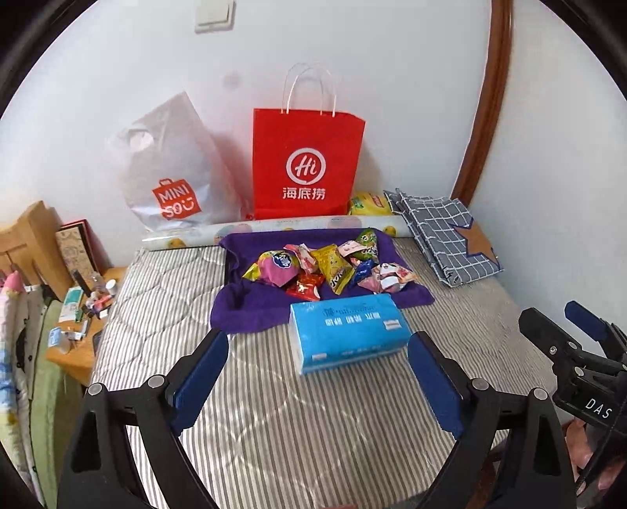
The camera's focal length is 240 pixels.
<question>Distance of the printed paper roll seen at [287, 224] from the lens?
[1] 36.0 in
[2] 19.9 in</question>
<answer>[2] 19.9 in</answer>
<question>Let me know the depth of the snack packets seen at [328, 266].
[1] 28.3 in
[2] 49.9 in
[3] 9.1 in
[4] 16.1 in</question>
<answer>[4] 16.1 in</answer>
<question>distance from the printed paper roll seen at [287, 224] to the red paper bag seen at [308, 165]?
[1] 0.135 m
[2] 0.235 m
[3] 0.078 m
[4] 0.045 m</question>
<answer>[1] 0.135 m</answer>
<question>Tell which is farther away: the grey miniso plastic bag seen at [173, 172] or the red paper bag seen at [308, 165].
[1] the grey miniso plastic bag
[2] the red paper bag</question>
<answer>[2] the red paper bag</answer>
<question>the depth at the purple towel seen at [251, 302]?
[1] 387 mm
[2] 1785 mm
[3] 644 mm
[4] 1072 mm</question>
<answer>[1] 387 mm</answer>
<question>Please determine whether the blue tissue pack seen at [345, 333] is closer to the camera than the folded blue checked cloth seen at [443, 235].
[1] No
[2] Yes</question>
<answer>[2] Yes</answer>
